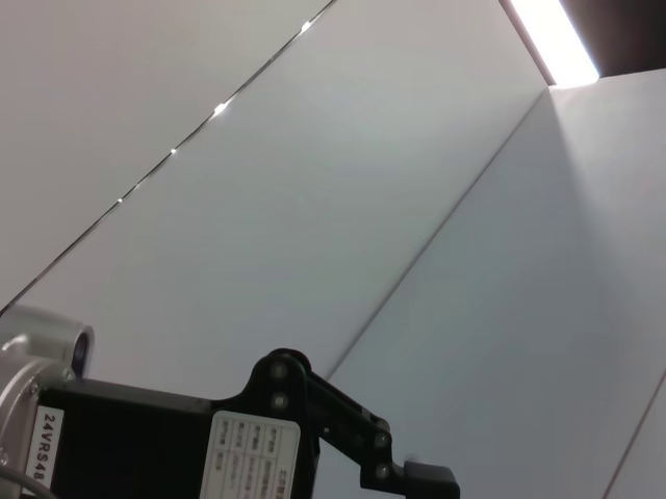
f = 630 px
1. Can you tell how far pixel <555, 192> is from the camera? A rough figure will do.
85cm
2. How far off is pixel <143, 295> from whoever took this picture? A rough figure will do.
74cm
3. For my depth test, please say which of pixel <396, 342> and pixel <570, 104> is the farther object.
Pixel <570, 104>
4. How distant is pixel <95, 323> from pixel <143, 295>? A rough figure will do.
6cm
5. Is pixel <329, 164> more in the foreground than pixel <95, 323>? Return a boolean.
False
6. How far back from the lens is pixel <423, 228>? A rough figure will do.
96cm
